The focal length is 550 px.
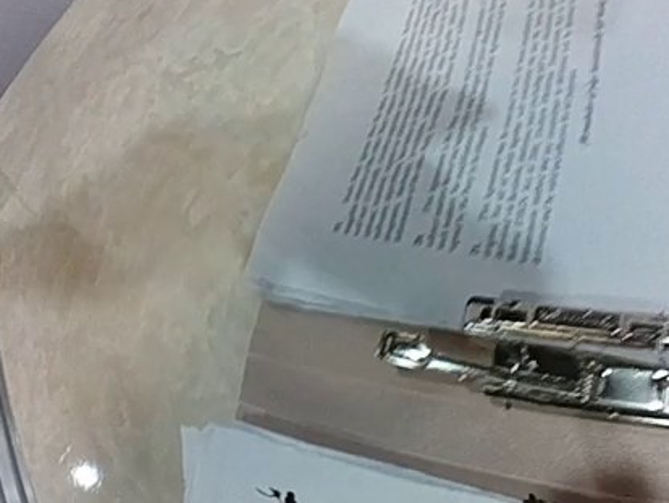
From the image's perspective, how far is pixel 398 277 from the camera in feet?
0.655

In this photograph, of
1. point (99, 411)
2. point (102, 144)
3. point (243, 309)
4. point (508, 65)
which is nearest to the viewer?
point (508, 65)

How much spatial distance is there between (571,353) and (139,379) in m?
0.199

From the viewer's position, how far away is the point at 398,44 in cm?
23.7

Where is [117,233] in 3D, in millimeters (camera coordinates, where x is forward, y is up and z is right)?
(307, 10, -128)

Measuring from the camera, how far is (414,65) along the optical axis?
229 mm

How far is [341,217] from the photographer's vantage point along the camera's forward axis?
0.221 metres

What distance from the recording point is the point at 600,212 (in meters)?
0.168

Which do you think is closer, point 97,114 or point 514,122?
point 514,122

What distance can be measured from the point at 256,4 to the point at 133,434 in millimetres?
251

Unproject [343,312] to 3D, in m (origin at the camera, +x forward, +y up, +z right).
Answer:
(0.208, -0.023, 0.003)

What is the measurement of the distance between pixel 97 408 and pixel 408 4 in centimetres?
25.8

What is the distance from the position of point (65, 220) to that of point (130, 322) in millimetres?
121

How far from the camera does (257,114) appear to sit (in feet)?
0.902

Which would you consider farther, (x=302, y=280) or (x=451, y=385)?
(x=302, y=280)

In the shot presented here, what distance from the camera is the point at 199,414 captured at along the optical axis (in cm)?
22.7

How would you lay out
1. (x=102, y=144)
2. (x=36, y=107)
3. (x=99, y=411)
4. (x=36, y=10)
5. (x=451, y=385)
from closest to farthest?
1. (x=451, y=385)
2. (x=99, y=411)
3. (x=102, y=144)
4. (x=36, y=107)
5. (x=36, y=10)

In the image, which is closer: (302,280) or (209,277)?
(302,280)

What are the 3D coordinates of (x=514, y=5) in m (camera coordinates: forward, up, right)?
(0.212, 0.106, 0.075)

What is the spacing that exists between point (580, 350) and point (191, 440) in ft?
0.533

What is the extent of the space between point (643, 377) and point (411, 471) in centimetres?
8.2

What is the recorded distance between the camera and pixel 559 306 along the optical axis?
0.543 feet

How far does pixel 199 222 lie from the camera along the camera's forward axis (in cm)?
27.0
